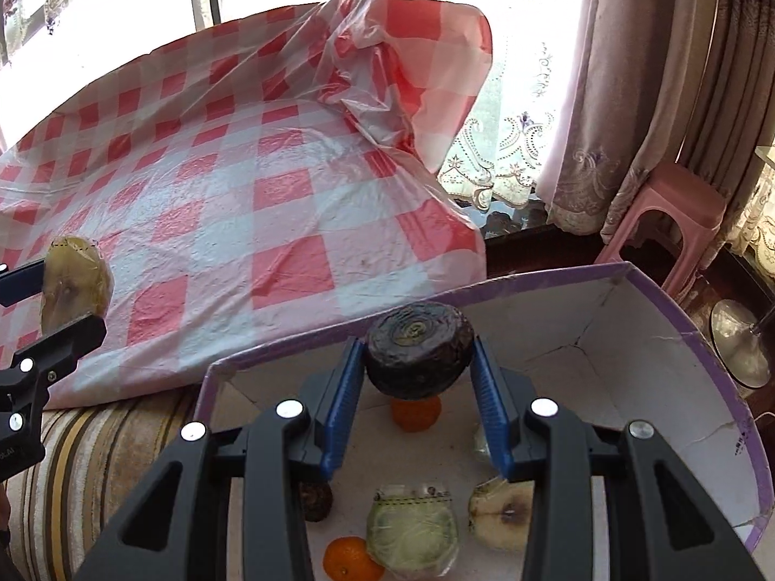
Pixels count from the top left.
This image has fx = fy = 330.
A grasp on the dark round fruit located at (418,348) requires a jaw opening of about 3.6 cm.
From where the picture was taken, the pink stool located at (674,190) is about 73.6 cm away.
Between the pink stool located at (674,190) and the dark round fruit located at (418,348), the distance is 99.8 cm.
